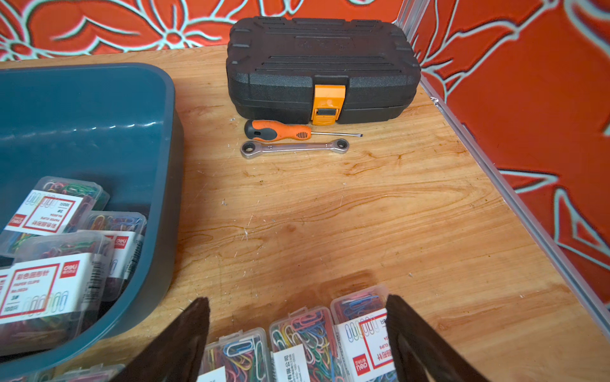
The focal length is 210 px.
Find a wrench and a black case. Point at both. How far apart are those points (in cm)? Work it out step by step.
Wrench: at (294, 147), depth ≈ 27.5 cm
Black case: at (321, 66), depth ≈ 25.4 cm
Difference across the image ≈ 9.3 cm
Depth difference = 27.5 - 25.4 = 2.1 cm
Total distance = sqrt(difference across the image^2 + depth difference^2) = sqrt(9.3^2 + 2.1^2) = 9.5 cm
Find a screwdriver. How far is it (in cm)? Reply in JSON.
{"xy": [280, 130], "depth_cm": 26.7}
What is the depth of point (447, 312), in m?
0.20
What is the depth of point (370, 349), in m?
0.16
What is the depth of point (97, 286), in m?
0.16
